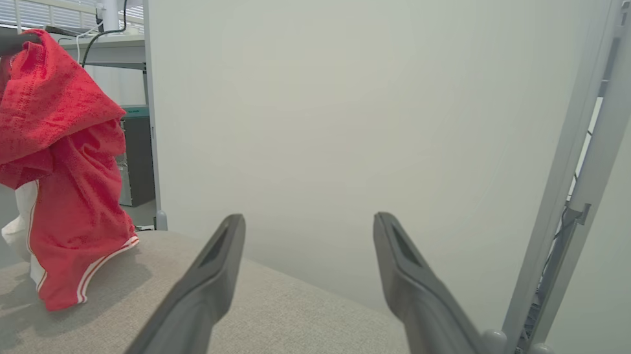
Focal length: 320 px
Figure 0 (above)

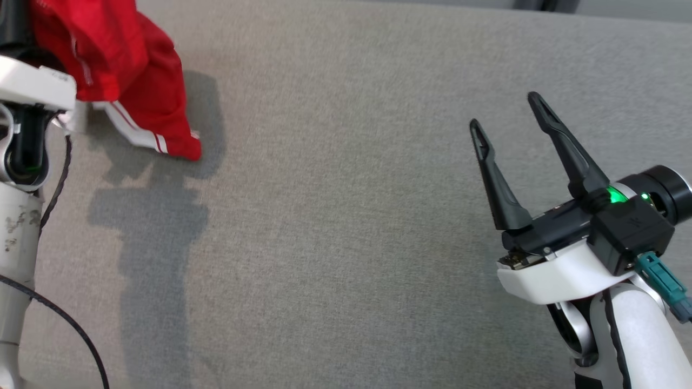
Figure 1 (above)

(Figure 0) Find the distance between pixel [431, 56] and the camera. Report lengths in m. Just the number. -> 0.544
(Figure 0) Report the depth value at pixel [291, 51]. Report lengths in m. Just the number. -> 0.666
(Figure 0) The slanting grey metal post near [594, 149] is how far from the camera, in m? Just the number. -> 0.466
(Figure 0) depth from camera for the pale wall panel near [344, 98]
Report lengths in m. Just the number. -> 0.634
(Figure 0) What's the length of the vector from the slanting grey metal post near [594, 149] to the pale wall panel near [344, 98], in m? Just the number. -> 0.402
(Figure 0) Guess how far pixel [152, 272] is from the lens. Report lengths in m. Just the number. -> 0.433
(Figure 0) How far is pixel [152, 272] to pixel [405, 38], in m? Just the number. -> 0.549
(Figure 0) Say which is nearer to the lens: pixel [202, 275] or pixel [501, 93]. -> pixel [202, 275]
